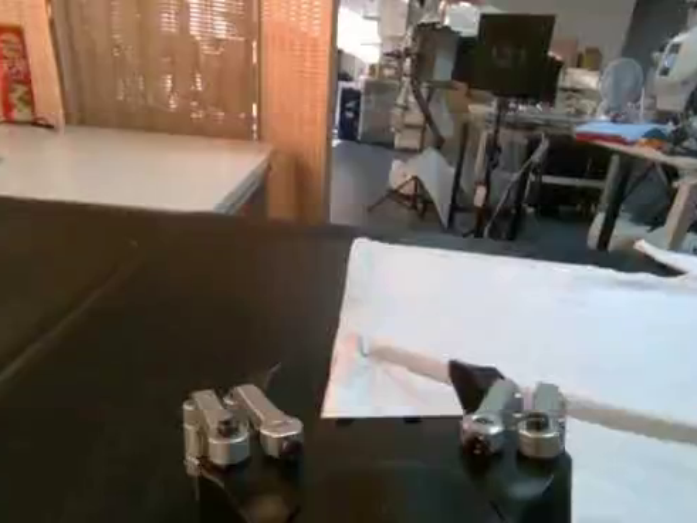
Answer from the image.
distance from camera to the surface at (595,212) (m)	3.90
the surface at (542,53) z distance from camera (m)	2.05
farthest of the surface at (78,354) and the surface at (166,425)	surface at (78,354)
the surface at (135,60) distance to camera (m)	1.21
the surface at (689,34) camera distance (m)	2.59
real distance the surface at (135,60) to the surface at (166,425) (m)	1.23
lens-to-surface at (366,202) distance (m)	3.83
